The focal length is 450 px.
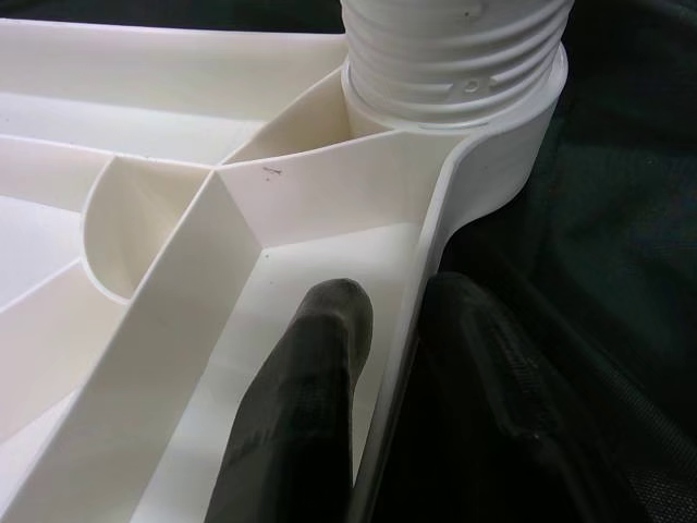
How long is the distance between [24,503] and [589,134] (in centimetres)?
16.8

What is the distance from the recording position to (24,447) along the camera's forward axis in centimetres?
12.5

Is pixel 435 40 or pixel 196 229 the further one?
pixel 196 229

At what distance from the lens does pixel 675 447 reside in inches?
3.27

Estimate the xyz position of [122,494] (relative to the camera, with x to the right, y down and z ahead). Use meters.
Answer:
(-0.056, 0.057, 0.107)

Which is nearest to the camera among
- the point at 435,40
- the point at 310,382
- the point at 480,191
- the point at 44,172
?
the point at 310,382

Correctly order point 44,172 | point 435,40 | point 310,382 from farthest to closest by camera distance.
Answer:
1. point 44,172
2. point 435,40
3. point 310,382

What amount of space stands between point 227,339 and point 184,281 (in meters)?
0.024

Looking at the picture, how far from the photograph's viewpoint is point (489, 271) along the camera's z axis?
0.116 metres

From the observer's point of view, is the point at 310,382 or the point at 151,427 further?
the point at 151,427

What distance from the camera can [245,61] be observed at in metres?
0.170

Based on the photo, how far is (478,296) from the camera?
7.9cm

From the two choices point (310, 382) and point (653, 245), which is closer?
point (310, 382)

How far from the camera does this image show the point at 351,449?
0.062 metres

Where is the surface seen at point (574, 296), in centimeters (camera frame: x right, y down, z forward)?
(5.4, 0.9, 10.7)

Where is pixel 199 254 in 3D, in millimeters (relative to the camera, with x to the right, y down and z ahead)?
(-43, -2, 126)

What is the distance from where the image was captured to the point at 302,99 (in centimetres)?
14.0

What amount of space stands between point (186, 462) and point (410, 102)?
107 millimetres

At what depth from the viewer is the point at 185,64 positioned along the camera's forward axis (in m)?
0.179

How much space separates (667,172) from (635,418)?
7.3 cm

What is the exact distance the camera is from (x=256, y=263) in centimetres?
15.0

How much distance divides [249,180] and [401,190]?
1.72 inches

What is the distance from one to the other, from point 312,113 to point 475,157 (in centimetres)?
5.9
